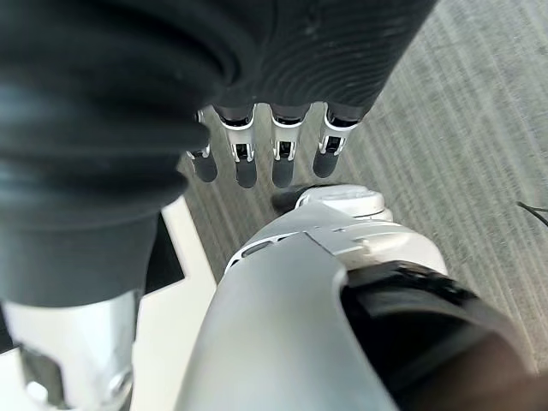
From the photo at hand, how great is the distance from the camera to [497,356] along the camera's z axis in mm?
84

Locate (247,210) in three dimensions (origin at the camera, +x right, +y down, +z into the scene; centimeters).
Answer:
(-3.4, -2.5, 66.7)

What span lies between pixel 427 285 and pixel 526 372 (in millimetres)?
39

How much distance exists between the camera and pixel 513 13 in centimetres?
51.3

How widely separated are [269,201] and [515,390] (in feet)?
1.921

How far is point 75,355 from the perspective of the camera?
0.239 feet

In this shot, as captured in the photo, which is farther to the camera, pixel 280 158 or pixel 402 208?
pixel 402 208

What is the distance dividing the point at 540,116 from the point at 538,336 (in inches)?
17.07

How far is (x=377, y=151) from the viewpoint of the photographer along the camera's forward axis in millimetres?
591

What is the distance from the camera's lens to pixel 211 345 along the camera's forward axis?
9.4 centimetres

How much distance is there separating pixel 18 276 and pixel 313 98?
85 mm

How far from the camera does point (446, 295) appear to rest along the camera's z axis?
111 mm

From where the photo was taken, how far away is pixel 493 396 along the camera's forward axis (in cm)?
7.5

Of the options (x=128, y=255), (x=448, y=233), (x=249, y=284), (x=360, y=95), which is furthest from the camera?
(x=448, y=233)

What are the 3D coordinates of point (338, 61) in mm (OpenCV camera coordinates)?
(19, -39, 67)

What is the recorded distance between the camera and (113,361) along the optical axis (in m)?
0.079

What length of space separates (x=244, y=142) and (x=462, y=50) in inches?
25.69

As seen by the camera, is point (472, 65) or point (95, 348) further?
point (472, 65)

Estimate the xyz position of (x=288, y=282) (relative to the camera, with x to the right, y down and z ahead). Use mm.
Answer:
(11, 26, 112)

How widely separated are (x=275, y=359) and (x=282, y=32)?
0.281ft

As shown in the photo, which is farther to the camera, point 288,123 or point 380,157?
point 380,157

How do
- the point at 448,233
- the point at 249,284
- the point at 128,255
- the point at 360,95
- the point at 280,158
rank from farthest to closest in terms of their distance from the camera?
the point at 448,233 > the point at 280,158 > the point at 249,284 > the point at 360,95 > the point at 128,255

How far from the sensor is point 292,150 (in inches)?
6.18
